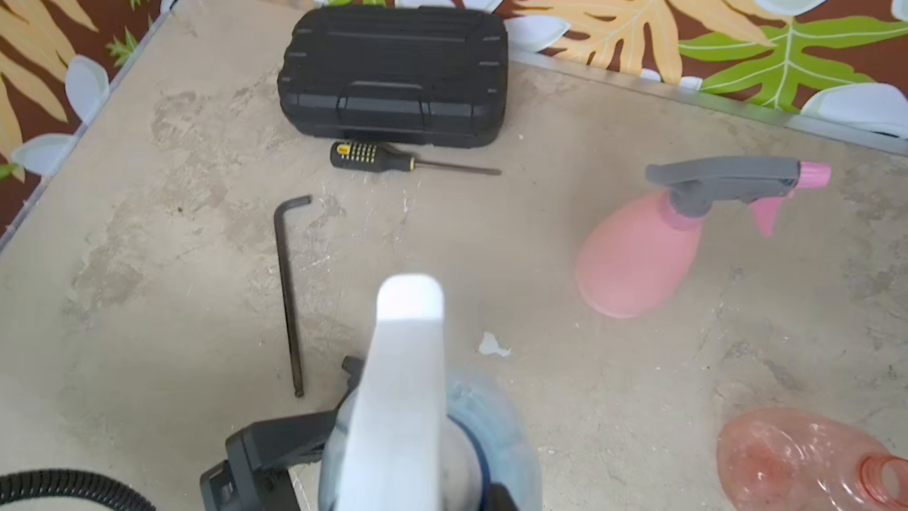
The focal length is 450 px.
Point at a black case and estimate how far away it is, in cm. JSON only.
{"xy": [388, 74], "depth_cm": 47.1}
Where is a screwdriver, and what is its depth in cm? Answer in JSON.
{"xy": [352, 154], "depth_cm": 49.3}
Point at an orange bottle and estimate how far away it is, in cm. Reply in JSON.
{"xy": [816, 480], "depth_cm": 29.4}
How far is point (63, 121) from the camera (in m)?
0.600
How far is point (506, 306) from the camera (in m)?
0.447
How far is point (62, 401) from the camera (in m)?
0.449
